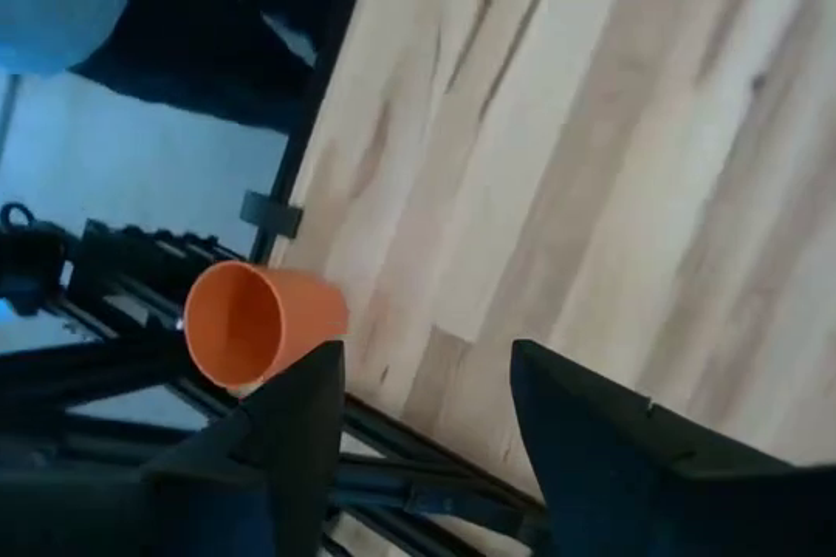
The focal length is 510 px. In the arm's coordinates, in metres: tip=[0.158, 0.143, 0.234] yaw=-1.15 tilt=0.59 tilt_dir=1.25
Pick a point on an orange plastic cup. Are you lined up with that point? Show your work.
Orange plastic cup: pixel (260, 324)
Going straight down, the gripper lands at: (570, 318)
Error right in the picture ≈ -0.224 m
Error up in the picture ≈ -0.008 m
Picture right, in the arm's axes = (cos(yaw), sin(yaw)) = (cos(-1.15), sin(-1.15)) = (0.408, -0.913)
Picture up, in the arm's axes = (-sin(yaw), cos(yaw)) = (0.913, 0.408)
Move = error right * picture right + error up * picture up = -0.224 * (0.408, -0.913) + (-0.008) * (0.913, 0.408) = (-0.099, 0.201) m
Goal = tip + move = (0.158, 0.143) + (-0.099, 0.201) = (0.059, 0.344) m
Distance to move = sqrt((-0.099)^2 + 0.201^2) = 0.224 m
Lined up (within 0.02 m)? 0.224 >= 0.02, so no
